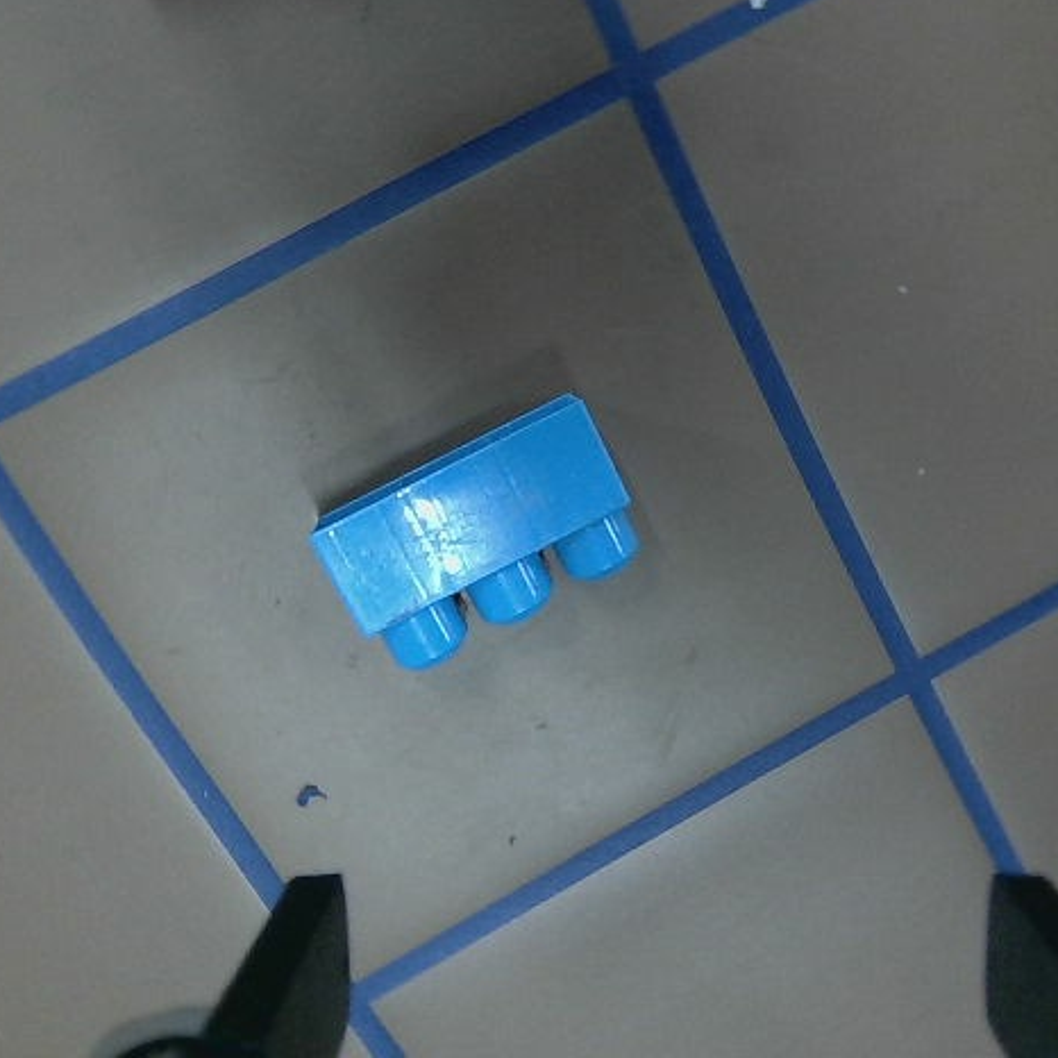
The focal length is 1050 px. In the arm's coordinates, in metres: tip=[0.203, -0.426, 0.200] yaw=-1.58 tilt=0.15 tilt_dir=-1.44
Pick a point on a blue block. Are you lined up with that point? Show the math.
Blue block: pixel (466, 523)
Where the gripper would land: (546, 629)
Error right in the image ~ -0.026 m
Error up in the image ~ 0.041 m
Image right, in the arm's axes = (cos(yaw), sin(yaw)) = (cos(-1.58), sin(-1.58)) = (-0.009, -1.000)
Image up, in the arm's axes = (-sin(yaw), cos(yaw)) = (1.000, -0.009)
Move = error right * image right + error up * image up = -0.026 * (-0.009, -1.000) + 0.041 * (1.000, -0.009) = (0.041, 0.026) m
Goal = tip + move = (0.203, -0.426) + (0.041, 0.026) = (0.244, -0.400) m
Length of the move = sqrt(0.041**2 + 0.026**2) = 0.049 m
Lined up (within 0.02 m)? 0.049 >= 0.02, so no
